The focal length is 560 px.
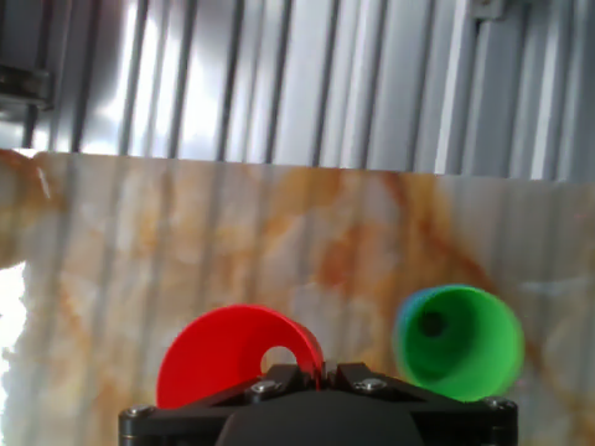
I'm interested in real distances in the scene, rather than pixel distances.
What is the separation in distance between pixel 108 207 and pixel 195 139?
0.090m

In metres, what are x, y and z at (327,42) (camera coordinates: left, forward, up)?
(-0.025, 0.463, 0.150)

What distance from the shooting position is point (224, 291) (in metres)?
0.462

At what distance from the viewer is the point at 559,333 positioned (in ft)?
1.465

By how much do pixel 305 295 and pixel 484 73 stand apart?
23.5cm

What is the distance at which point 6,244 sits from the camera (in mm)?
473

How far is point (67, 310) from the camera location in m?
0.469

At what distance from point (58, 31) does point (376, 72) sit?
26.4cm

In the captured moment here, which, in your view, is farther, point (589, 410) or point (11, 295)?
point (11, 295)

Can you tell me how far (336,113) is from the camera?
0.462 m

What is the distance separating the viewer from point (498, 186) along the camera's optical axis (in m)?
0.452

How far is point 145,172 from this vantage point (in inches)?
18.43

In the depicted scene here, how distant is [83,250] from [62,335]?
0.230 feet

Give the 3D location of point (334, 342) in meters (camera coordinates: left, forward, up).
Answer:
(-0.030, 0.456, -0.098)

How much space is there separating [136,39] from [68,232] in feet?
0.553

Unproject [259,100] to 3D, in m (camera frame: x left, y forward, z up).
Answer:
(0.031, 0.465, 0.101)

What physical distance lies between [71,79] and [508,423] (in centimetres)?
45.3

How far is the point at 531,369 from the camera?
1.466 feet

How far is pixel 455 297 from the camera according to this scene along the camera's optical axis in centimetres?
42.7
